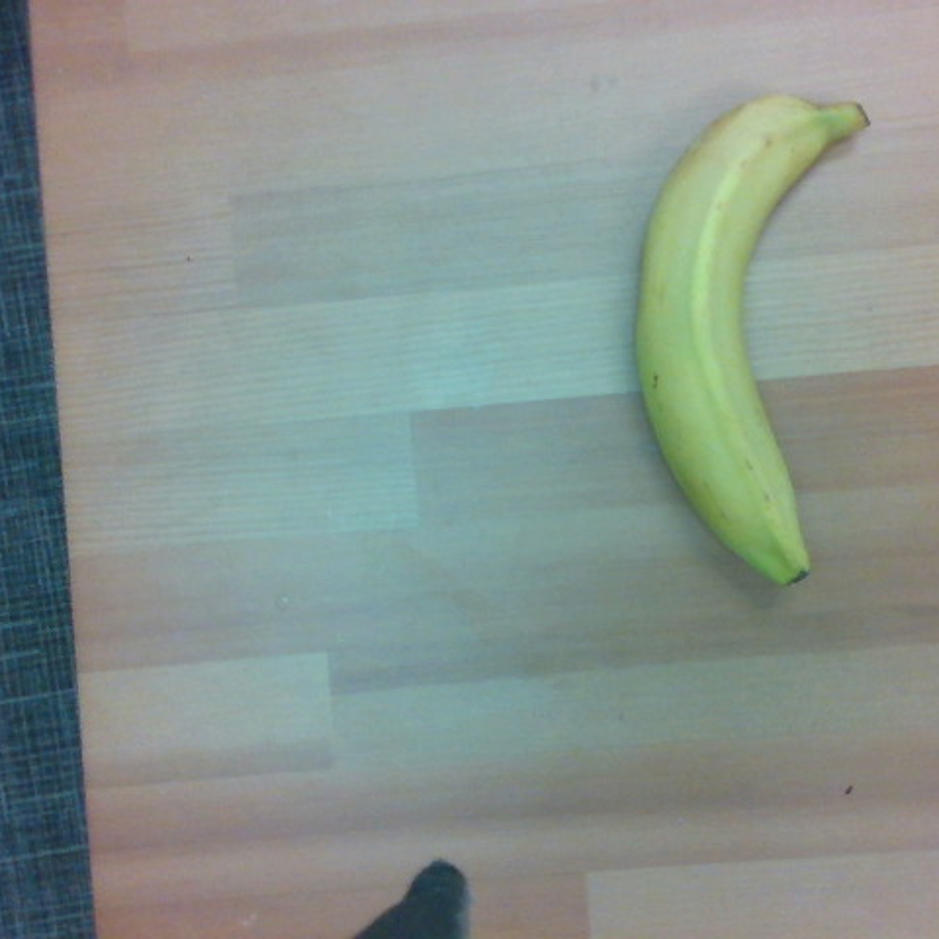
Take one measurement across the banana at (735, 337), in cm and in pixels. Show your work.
Actual size ≈ 14.6 cm
Edges: (710, 527), (767, 96)
Apparent size = √((767 - 710)² + (527 - 96)²) = 435 px
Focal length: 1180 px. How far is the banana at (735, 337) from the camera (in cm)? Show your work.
Depth = focal length × actual size / apparent size = 1180 × 14.6 / 435 = 39.6 cm
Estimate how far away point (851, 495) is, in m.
0.41
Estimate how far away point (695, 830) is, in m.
0.41
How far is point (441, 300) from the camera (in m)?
0.42
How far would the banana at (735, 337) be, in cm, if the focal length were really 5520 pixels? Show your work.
Depth = focal length × actual size / apparent size = 5520 × 14.6 / 435 = 185.3 cm
